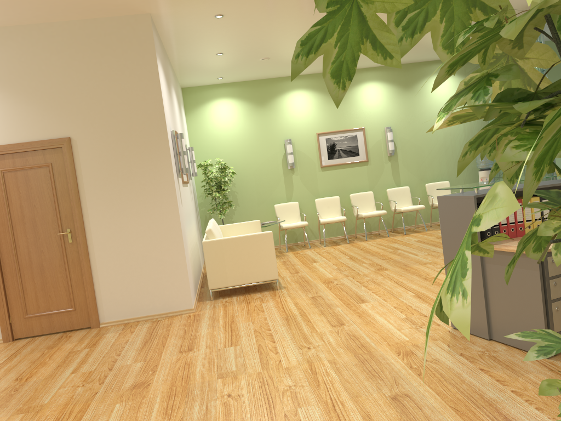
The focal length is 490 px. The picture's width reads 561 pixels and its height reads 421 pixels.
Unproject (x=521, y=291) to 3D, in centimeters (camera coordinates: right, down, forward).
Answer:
(161, 54, 325)

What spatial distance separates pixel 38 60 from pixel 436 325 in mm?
4805

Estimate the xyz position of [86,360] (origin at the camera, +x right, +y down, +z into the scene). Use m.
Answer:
(-1.73, 1.34, 4.32)

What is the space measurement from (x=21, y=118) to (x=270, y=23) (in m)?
3.17

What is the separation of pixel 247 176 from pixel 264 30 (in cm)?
360

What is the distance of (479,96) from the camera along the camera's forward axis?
0.40 m

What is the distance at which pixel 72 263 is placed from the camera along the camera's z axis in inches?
211

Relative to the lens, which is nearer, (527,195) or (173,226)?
(527,195)

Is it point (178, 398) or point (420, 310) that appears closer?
point (178, 398)

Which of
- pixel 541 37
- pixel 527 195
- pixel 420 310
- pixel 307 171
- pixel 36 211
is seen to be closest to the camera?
pixel 527 195

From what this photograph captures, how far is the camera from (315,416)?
2.79 metres

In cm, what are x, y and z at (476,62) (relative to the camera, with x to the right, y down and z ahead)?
(21, -16, 52)

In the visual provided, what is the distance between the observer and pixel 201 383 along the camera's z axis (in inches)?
137

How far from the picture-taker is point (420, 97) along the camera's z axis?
9951 mm

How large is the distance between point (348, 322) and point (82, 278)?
2.97 meters

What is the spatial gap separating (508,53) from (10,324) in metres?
5.98

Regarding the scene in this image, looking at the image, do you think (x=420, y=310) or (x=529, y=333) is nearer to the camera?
(x=529, y=333)

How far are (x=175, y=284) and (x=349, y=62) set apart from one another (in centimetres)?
523

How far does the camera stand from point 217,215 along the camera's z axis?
9.58 m

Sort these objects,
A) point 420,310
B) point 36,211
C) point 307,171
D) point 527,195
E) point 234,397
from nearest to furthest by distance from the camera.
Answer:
1. point 527,195
2. point 234,397
3. point 420,310
4. point 36,211
5. point 307,171

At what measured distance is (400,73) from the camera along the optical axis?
9.87m

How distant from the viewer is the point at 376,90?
387 inches

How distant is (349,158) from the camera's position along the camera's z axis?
983 centimetres
